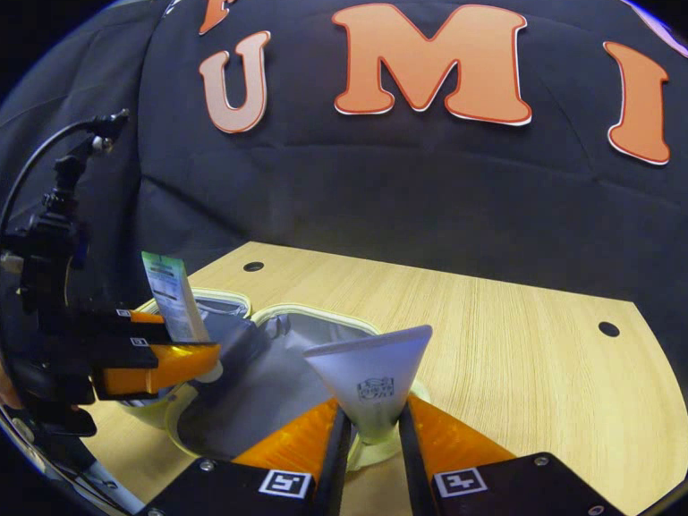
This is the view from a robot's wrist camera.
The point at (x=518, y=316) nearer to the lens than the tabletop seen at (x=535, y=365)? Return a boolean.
False
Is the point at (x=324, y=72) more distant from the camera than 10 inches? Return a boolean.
True
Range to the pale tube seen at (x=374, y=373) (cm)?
Depth: 9.5 centimeters.
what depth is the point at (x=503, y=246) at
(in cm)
Maybe 52.3 centimeters.
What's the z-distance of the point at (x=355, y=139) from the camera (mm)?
The depth is 521 millimeters.
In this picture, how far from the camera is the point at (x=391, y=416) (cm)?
Roughly 11.0 centimeters from the viewpoint.
